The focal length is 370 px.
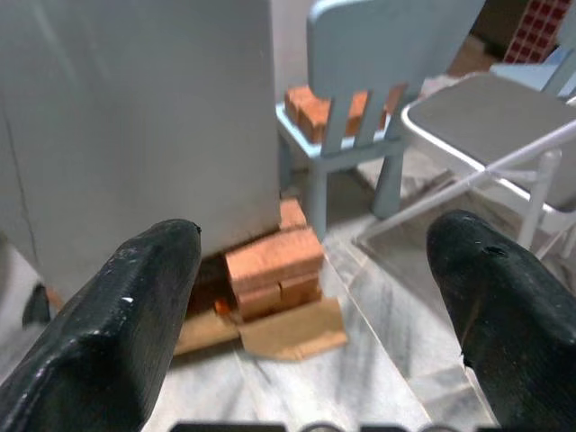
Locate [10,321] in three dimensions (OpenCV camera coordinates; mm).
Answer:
(-711, 265, 908)

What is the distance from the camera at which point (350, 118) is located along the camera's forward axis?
2.789ft

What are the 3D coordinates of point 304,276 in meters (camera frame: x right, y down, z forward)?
(0.027, 0.138, 0.836)

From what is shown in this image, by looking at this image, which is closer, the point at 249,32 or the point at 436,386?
the point at 249,32

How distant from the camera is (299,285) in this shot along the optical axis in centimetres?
84.5

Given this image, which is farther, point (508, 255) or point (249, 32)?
point (249, 32)

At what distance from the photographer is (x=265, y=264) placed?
2.566 ft

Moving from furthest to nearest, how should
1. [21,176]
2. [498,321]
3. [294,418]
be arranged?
[294,418] → [21,176] → [498,321]

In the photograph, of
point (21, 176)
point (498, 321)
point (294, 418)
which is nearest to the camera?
point (498, 321)

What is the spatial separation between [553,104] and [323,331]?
2.401 ft

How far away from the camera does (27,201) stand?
0.536 m

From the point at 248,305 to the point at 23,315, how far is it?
0.593 m

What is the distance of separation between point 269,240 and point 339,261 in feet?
0.891

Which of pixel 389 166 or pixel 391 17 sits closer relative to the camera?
pixel 391 17

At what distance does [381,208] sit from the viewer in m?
1.093

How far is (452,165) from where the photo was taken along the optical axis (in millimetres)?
695

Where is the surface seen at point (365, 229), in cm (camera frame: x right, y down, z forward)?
(21.7, 4.0, 108.2)

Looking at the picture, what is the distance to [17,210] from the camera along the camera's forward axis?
0.540m

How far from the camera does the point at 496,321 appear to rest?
0.070m

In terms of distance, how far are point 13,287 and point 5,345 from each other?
7.03 inches

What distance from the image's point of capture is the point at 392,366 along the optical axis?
2.687ft

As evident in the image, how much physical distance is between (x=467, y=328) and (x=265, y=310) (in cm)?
81.3

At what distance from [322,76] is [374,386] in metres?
0.656
